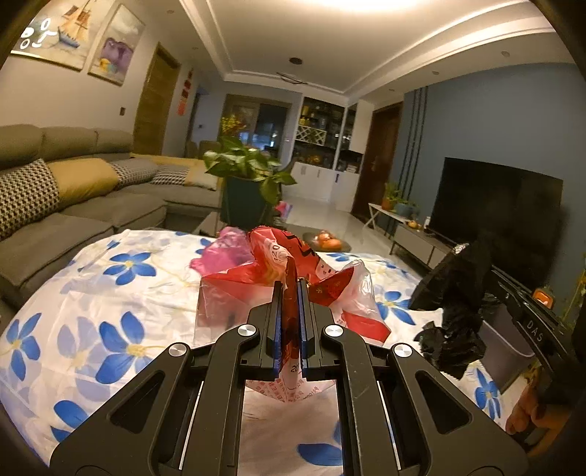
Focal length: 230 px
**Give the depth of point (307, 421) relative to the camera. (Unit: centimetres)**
~15.5 cm.

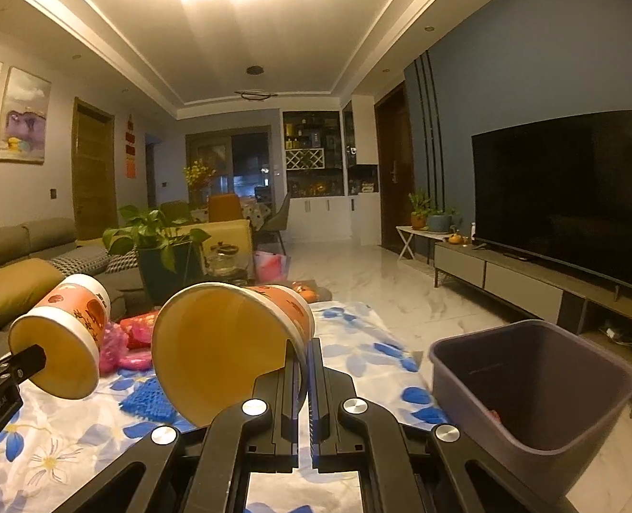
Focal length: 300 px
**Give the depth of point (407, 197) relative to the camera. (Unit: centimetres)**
~362.7 cm.

